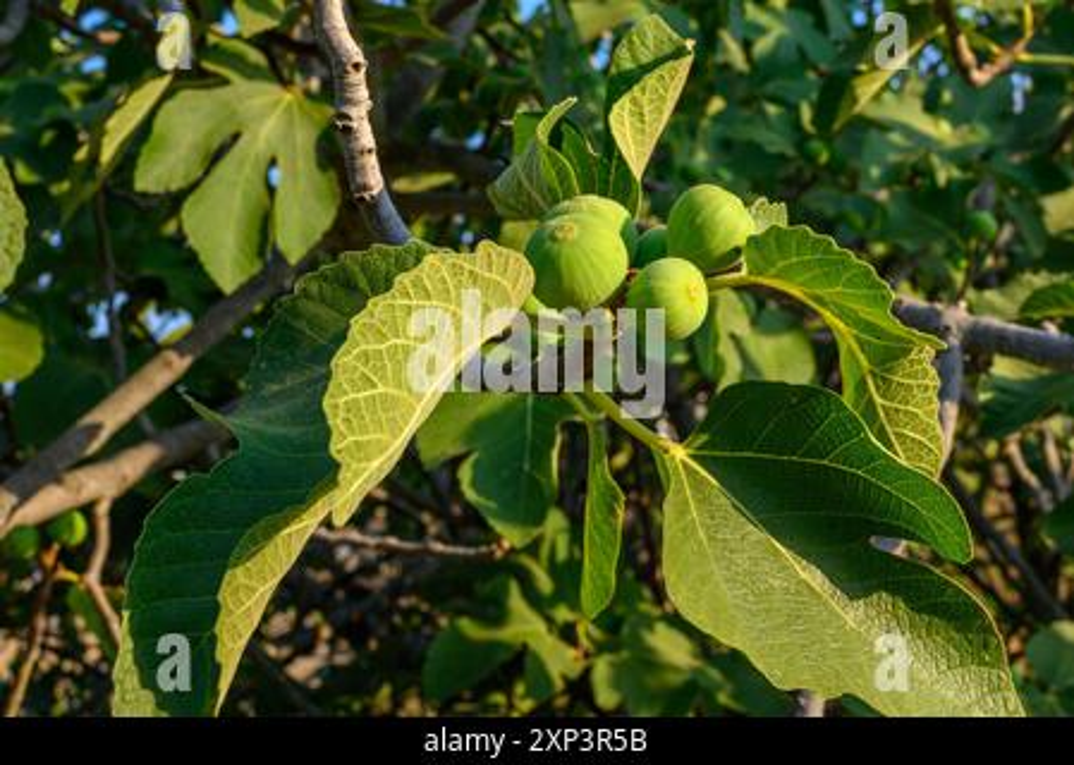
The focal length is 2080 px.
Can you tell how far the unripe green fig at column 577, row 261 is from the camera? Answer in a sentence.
The distance between the lens and the unripe green fig at column 577, row 261 is 74.5 cm.
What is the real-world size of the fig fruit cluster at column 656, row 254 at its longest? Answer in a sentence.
In the real world, the longest dimension of the fig fruit cluster at column 656, row 254 is about 8.2 cm.
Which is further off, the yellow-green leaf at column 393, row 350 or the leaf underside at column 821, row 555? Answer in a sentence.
Ranking the yellow-green leaf at column 393, row 350 and the leaf underside at column 821, row 555 by depth, the farther comes out as the leaf underside.
